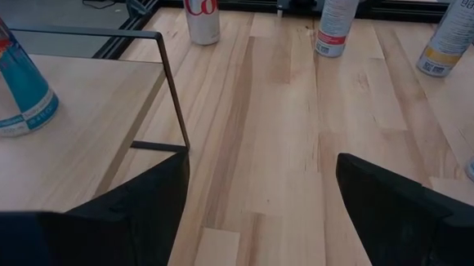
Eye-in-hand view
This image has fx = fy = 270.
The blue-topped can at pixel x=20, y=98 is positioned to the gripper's left.
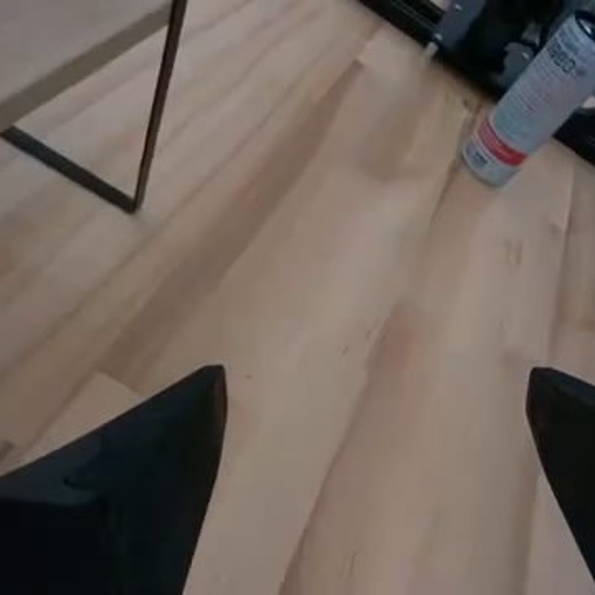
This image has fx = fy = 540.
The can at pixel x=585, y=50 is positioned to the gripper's right.
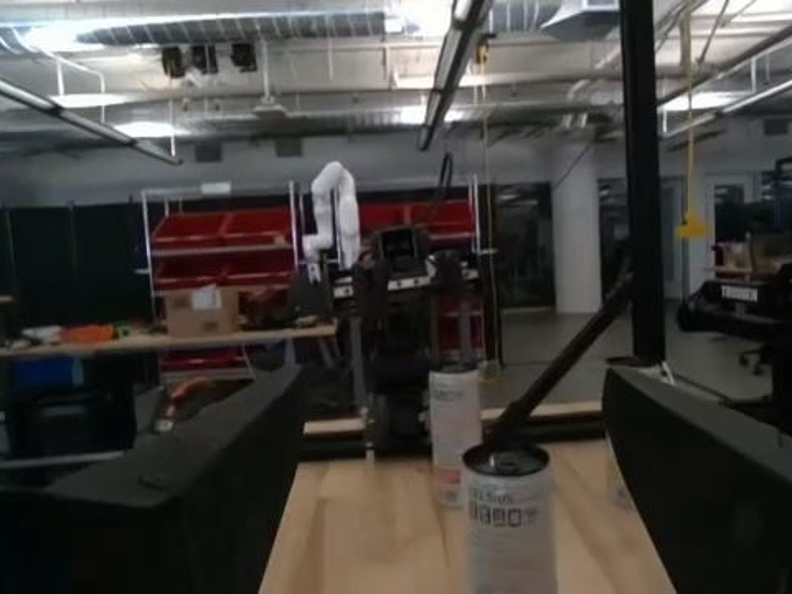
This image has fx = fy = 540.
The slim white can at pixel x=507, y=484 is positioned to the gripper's right.
